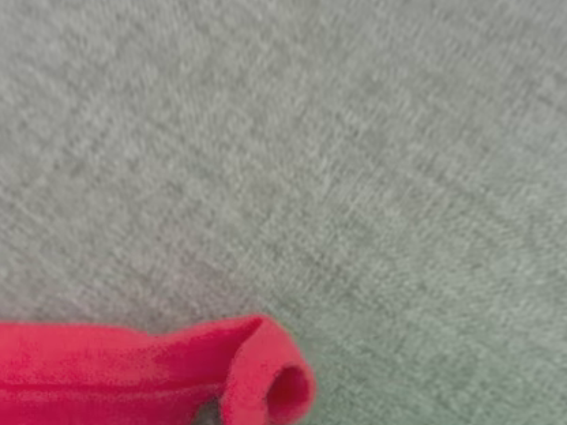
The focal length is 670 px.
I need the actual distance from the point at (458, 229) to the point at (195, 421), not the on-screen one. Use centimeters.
5.5 centimeters
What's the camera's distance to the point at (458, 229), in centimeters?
11.7 centimeters
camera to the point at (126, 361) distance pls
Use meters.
0.098 meters
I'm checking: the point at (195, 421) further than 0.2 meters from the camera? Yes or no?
no
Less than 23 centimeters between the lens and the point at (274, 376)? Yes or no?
yes
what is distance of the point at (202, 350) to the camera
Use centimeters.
10.0 centimeters
